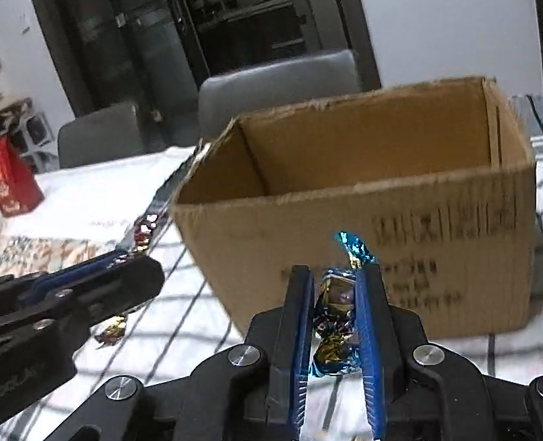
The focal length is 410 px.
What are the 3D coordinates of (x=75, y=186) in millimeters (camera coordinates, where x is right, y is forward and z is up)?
(-473, 901, 67)

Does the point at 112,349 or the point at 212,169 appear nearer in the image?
the point at 212,169

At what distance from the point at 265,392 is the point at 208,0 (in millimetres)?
4141

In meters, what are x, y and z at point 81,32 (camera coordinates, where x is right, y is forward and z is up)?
(-1.018, 1.780, 0.910)

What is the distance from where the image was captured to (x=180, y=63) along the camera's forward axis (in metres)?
1.73

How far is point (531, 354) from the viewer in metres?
0.24

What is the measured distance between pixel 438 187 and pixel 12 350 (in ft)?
0.65

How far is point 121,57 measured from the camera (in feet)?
5.90

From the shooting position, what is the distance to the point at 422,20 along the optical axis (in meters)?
1.17

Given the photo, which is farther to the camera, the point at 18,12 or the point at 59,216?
the point at 18,12

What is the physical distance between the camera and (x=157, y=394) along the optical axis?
0.08 meters

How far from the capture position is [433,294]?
250mm

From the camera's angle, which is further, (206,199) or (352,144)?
(352,144)

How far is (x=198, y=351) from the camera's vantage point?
1.202ft

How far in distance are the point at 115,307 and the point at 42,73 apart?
7.383ft

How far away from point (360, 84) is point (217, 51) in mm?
3111

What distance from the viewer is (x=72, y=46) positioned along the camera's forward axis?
1839 mm
